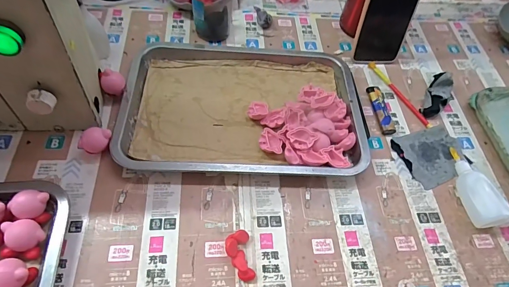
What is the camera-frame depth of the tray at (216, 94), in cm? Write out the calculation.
Edges: (115, 121), (366, 127)
Actual size across the line of sight ≈ 34.4 cm
Size in pixels = √((366 - 115)² + (127 - 121)²) = 251 px
Focal length ≈ 330 px
Depth = focal length × actual size / size in pixels = 330 × 34.4 / 251 = 45.2 cm
